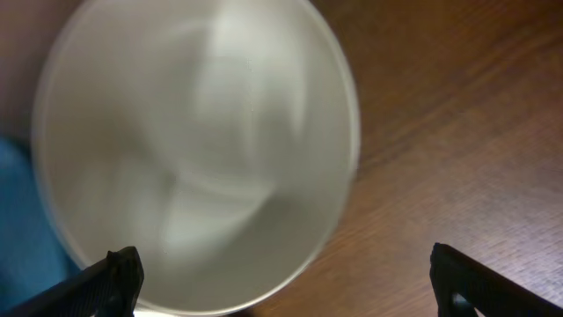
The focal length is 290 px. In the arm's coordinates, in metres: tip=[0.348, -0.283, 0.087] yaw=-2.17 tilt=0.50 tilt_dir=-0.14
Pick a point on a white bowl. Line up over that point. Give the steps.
White bowl: at (196, 127)
Where the gripper would land: (313, 212)
Error right in the image ≈ -0.087 m
Error up in the image ≈ 0.058 m
Image right, in the arm's axes = (cos(yaw), sin(yaw)) = (cos(-2.17), sin(-2.17)) = (-0.564, -0.826)
Image up, in the arm's axes = (-sin(yaw), cos(yaw)) = (0.826, -0.564)
Move = error right · image right + error up · image up = -0.087 · (-0.564, -0.826) + 0.058 · (0.826, -0.564) = (0.097, 0.039) m
Goal = tip + move = (0.348, -0.283) + (0.097, 0.039) = (0.445, -0.244) m
Distance to move = √(0.097² + 0.039²) = 0.105 m
Lined up to begin with (within 0.02 m)? 0.105 ≥ 0.02, so no
